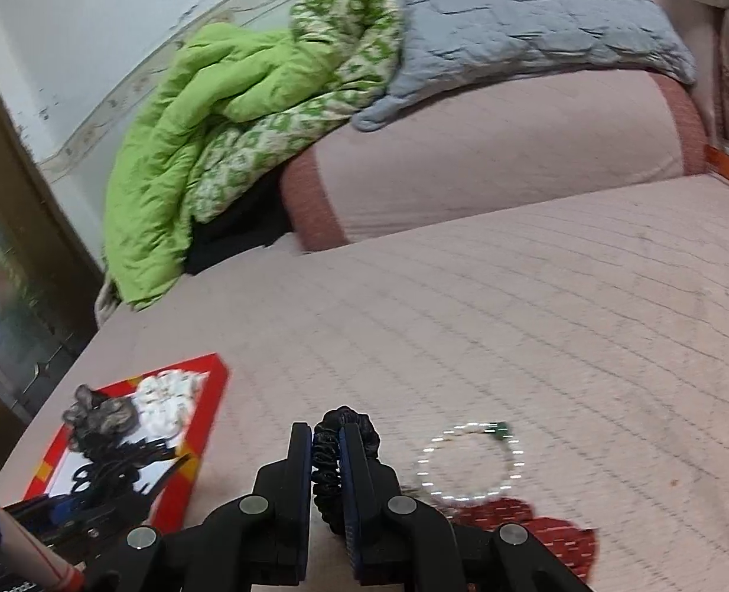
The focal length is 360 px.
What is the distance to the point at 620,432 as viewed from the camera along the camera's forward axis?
18.0cm

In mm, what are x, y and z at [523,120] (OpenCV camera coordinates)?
(247, -271, 470)

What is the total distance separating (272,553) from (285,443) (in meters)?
0.226

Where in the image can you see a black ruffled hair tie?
[326,464]

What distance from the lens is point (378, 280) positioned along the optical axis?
44.0 cm

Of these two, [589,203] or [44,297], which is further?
[44,297]

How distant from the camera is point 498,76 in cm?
47.1

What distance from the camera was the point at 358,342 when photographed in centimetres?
35.0

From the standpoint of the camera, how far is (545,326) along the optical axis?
28.4 cm

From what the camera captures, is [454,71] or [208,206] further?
[208,206]

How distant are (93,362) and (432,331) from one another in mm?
657

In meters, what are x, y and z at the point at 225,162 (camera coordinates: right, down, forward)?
(-0.252, -0.261, 0.620)

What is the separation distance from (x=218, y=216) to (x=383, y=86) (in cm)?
40.2

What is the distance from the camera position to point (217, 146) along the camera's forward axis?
0.648 metres

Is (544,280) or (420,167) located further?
(420,167)

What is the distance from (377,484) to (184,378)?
0.313 metres

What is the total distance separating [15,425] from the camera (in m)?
0.627

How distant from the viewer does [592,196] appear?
446 mm
